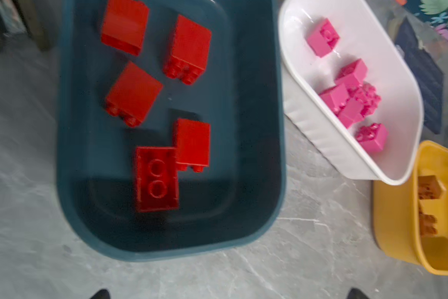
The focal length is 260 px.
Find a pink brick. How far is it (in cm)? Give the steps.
Position in the image: (321, 39)
Endpoints: (315, 27), (331, 50)
Size in the image = sqrt((331 - 315)^2 + (50 - 27)^2) = 28 px
Physical size: about 3.5 cm
Distance = focal length * physical size / size in the image = 260 * 3.5 / 28 = 32.5 cm
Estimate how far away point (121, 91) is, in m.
0.207
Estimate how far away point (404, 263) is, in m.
0.401
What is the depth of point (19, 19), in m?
0.184
